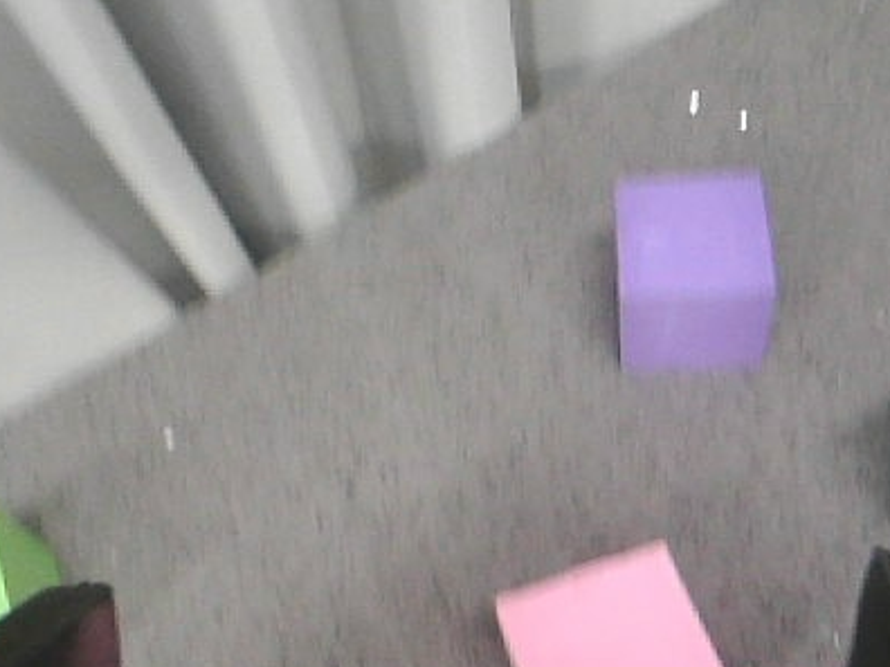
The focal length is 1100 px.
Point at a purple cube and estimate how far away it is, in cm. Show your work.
Position in the image: (695, 248)
Edge pixels: (692, 174), (699, 367)
Size in pixels = √((699 - 692)² + (367 - 174)²) = 193 px
Physical size ≈ 8.0 cm
Depth = focal length · physical size / size in pixels = 1100 · 8.0 / 193 = 45.6 cm
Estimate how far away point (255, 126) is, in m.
0.492
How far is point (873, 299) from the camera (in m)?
0.480
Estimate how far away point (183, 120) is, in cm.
47.4
